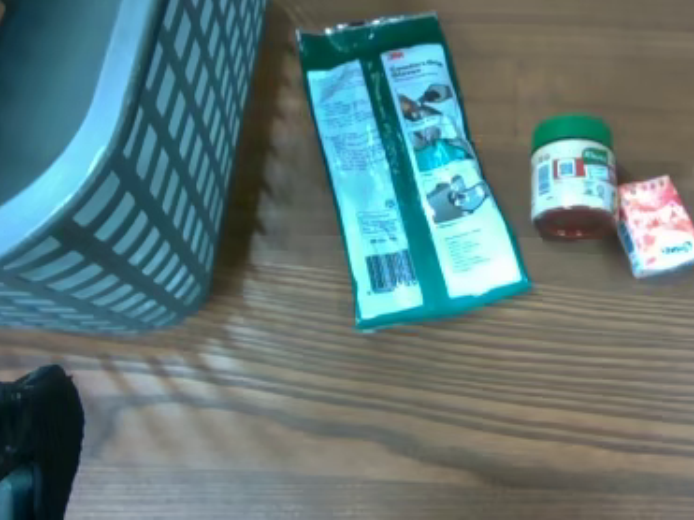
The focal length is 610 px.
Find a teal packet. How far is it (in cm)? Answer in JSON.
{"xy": [429, 238], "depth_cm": 48.6}
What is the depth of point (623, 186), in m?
0.500
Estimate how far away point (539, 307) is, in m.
0.480
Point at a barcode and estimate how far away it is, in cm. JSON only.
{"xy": [391, 270], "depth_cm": 47.3}
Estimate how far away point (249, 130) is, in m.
0.546
